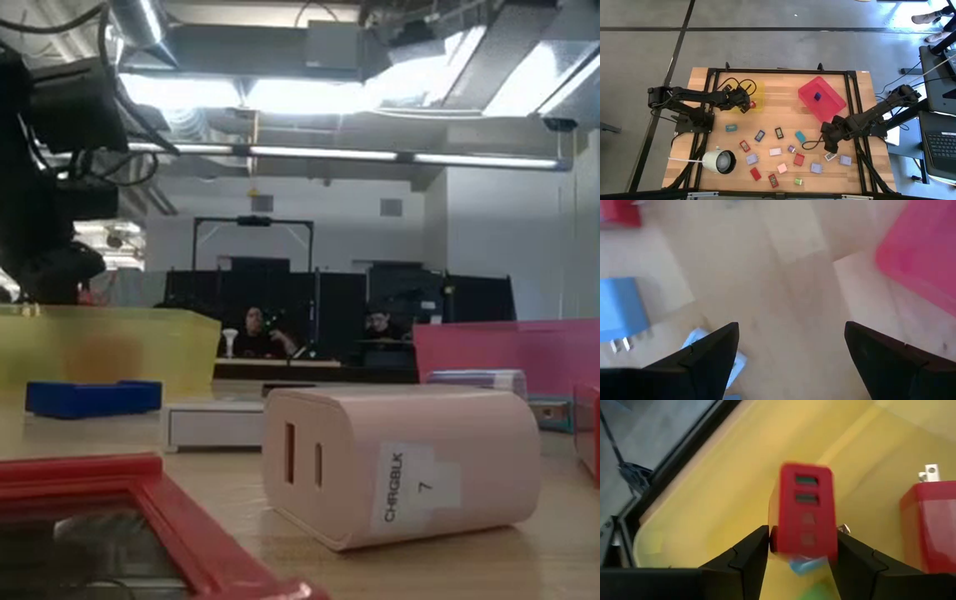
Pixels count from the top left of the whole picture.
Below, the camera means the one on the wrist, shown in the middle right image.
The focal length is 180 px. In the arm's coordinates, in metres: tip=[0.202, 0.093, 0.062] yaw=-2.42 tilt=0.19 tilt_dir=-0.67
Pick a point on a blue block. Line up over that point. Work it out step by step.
Blue block: at (619, 313)
Where the gripper would land: (790, 303)
Error right in the image ≈ -0.154 m
Error up in the image ≈ -0.004 m
Image right, in the arm's axes = (cos(yaw), sin(yaw)) = (cos(-2.42), sin(-2.42)) = (-0.751, -0.661)
Image up, in the arm's axes = (-sin(yaw), cos(yaw)) = (0.661, -0.751)
Move = error right × image right + error up × image up = -0.154 × (-0.751, -0.661) + (-0.004) × (0.661, -0.751) = (0.113, 0.105) m
Target = tip + move = (0.202, 0.093) + (0.113, 0.105) = (0.315, 0.198) m
Distance to move = √(0.113² + 0.105²) = 0.154 m
Lined up before moving (within 0.02 m)? 0.154 ≥ 0.02, so no
